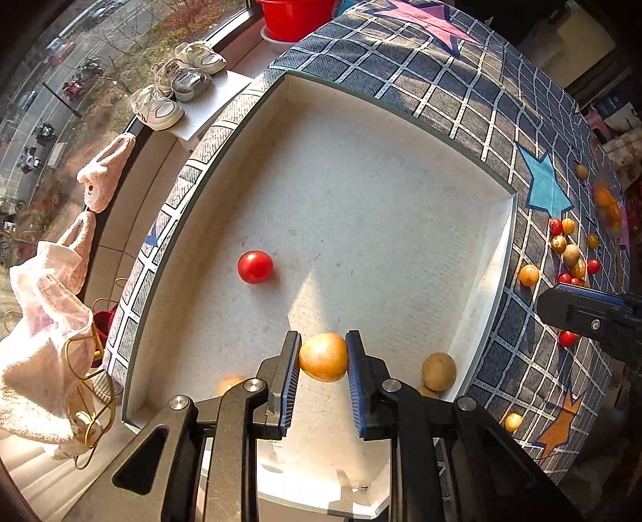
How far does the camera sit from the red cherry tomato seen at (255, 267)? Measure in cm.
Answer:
Approximately 14 centimeters
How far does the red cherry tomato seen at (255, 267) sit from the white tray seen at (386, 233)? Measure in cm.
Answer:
Approximately 9 centimeters
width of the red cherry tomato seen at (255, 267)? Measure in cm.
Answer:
Approximately 2 centimeters
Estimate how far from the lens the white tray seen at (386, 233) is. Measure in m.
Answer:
Approximately 0.17 meters
